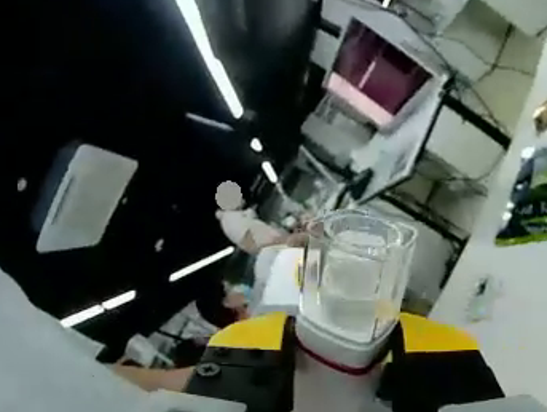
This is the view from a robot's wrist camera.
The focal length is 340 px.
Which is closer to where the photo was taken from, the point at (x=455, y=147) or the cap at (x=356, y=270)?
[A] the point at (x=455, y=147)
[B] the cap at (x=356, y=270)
B

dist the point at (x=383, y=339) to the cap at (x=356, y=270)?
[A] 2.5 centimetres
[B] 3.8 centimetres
A

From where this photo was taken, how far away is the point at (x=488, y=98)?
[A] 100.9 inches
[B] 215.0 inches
A

